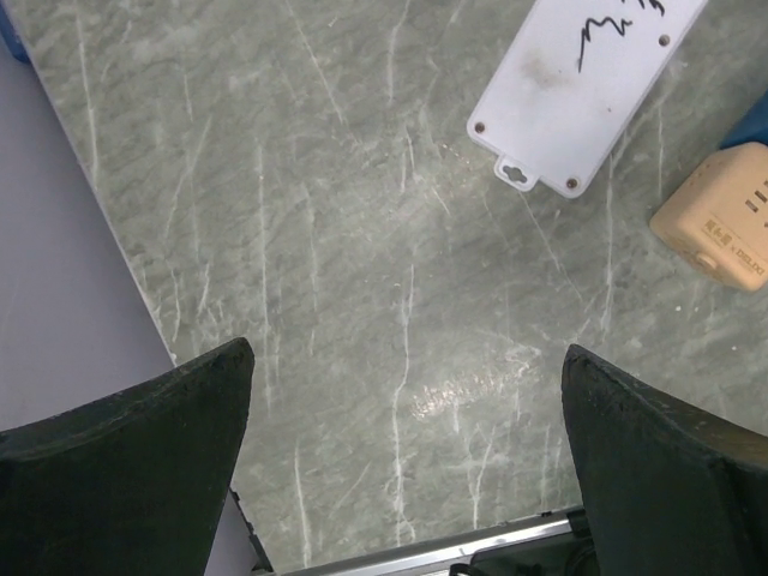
- Tallying items from right to left across the image, does the tan cube at (745, 210) get tallied before the white power strip?
= yes
- Suppose the robot is aiming for the white power strip but is positioned above the tan cube at (745, 210) by mistake. To fix this, should it move right or left?
= left
